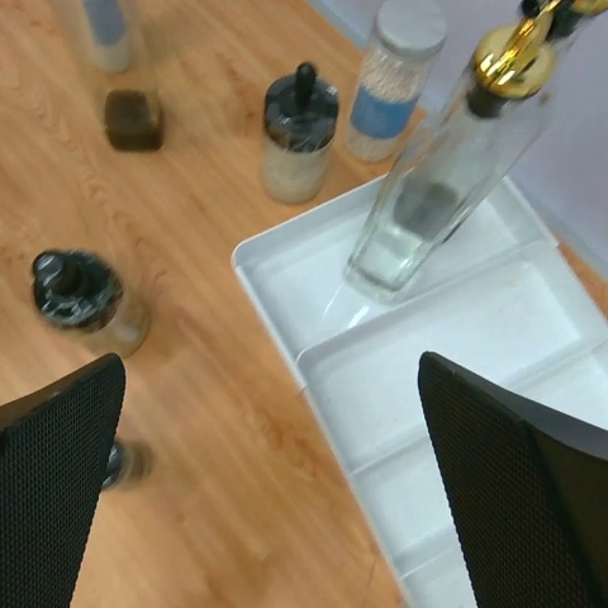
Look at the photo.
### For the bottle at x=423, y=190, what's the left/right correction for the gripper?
right 9.1 centimeters

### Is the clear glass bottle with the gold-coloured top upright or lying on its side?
Upright

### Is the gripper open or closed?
Open

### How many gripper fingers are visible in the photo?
Two

